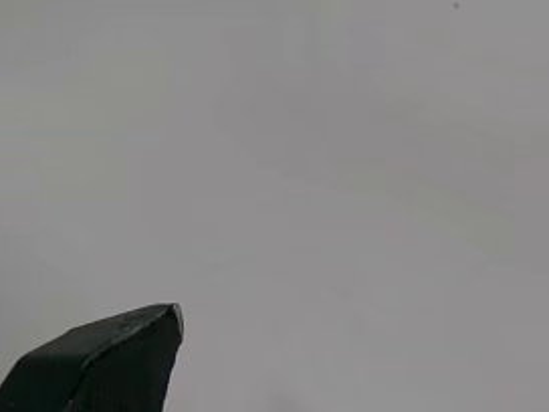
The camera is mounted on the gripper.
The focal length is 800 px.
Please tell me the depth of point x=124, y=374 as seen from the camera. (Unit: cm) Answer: 8.3 cm
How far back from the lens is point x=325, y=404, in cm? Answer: 15.9 cm
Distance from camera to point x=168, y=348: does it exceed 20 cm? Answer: No
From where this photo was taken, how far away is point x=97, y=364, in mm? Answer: 77 mm
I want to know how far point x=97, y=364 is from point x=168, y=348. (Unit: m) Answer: 0.024 m
